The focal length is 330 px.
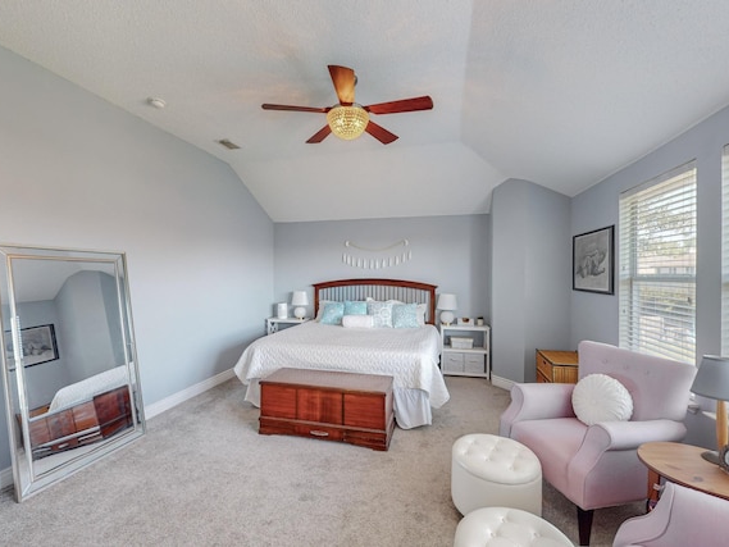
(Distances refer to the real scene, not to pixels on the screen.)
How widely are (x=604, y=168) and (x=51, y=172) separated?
4.79 meters

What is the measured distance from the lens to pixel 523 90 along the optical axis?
2461 mm

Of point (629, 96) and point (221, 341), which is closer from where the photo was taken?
point (629, 96)

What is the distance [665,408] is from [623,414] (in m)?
0.21

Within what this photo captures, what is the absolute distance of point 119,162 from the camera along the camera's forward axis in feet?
10.1

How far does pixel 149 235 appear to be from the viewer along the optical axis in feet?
11.1

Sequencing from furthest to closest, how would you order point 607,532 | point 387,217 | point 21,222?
point 387,217, point 21,222, point 607,532

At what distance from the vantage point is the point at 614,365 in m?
2.36

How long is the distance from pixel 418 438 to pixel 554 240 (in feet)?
9.67

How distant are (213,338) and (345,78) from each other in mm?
3526

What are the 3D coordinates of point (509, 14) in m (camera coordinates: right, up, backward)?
(0.77, 1.39, -1.83)

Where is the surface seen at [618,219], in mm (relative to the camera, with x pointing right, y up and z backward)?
(2347, 500, -3217)

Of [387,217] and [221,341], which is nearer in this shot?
[221,341]

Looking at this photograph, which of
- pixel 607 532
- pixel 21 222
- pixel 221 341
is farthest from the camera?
pixel 221 341

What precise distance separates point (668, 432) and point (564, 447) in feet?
1.70

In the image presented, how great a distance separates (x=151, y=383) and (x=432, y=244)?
4.15 m

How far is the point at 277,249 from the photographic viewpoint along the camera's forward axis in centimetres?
586

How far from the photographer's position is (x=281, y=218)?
5711 millimetres

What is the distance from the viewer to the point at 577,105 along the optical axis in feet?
8.02

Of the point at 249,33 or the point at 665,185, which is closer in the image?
the point at 249,33

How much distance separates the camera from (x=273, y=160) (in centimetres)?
452

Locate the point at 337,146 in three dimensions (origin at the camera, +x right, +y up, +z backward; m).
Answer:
(-0.34, 1.56, -4.09)

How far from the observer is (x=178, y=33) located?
6.78 ft
